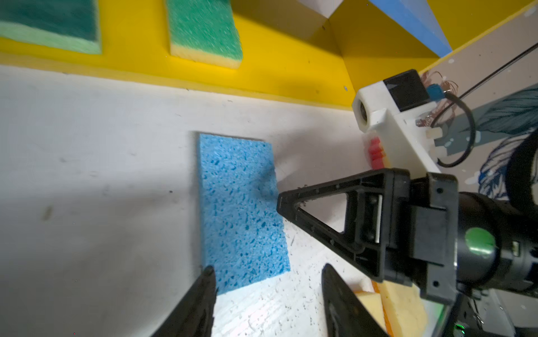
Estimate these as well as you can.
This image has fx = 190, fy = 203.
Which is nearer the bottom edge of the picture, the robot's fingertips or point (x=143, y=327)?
Point (x=143, y=327) is closer to the bottom edge than the robot's fingertips.
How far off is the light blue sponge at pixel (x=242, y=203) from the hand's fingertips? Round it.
The fingertips are 8 centimetres from the light blue sponge at pixel (x=242, y=203).
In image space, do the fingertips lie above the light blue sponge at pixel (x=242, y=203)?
No.
